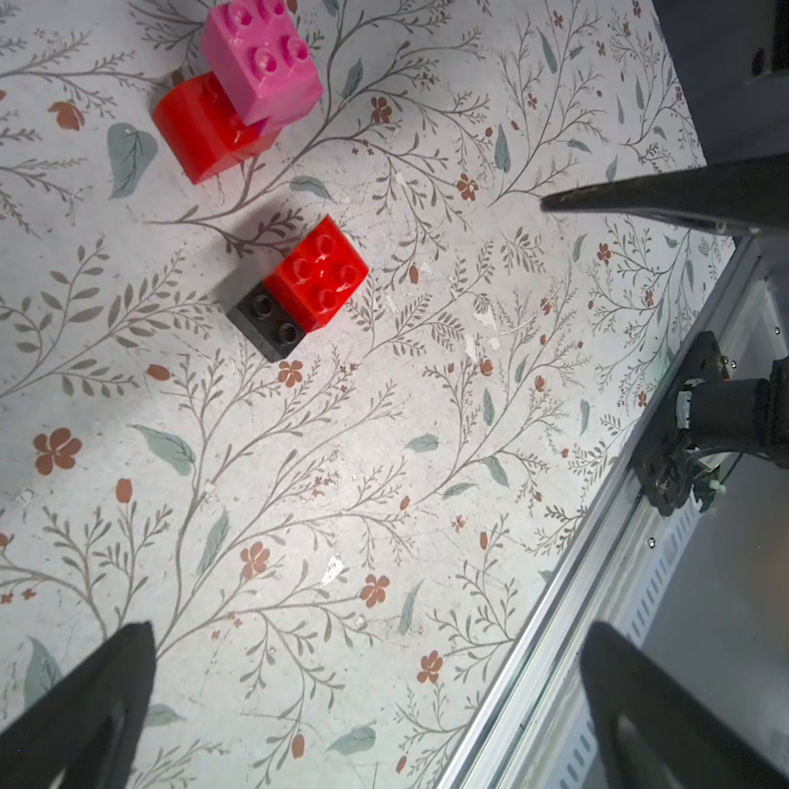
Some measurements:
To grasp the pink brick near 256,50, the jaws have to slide left.
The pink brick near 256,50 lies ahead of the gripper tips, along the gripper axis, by 0.14 m.
